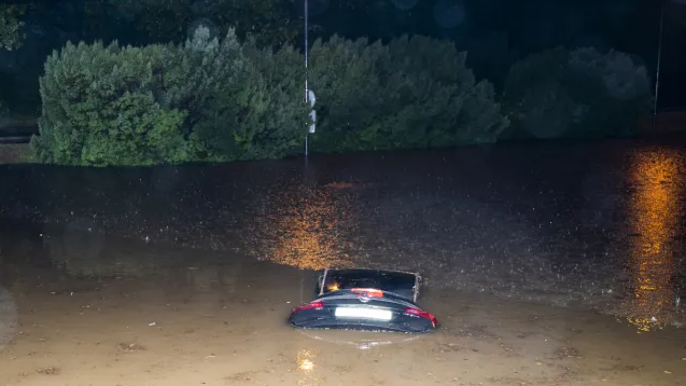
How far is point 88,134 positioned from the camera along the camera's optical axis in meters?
26.0

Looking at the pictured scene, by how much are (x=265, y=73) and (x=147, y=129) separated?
15.7 ft

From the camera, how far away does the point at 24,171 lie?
2456 centimetres

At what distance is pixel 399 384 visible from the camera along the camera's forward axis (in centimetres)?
975

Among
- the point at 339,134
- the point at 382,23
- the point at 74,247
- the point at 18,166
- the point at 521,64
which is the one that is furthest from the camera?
the point at 382,23

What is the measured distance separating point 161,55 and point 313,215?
1010 centimetres

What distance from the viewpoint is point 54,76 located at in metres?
25.3

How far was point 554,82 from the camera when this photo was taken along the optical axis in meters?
37.4

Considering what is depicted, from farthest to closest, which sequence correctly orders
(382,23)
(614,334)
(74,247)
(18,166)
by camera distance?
(382,23)
(18,166)
(74,247)
(614,334)

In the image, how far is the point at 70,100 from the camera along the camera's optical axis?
25618 millimetres

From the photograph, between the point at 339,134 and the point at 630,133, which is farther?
the point at 630,133

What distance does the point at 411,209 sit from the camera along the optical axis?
795 inches

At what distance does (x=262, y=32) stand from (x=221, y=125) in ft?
28.2

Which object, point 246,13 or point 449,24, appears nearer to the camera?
point 246,13

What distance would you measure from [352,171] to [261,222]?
8.09 m

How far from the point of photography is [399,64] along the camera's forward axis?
32.7 metres

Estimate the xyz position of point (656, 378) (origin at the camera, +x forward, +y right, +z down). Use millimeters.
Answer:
(10011, 3643, 2159)

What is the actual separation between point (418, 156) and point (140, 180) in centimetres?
1061

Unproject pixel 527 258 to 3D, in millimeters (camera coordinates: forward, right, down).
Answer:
(15777, 3362, 1189)

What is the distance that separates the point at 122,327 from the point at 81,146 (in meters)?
15.6

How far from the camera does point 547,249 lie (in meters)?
16.4

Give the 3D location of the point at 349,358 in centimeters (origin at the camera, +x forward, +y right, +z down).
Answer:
(1053, 8, 201)
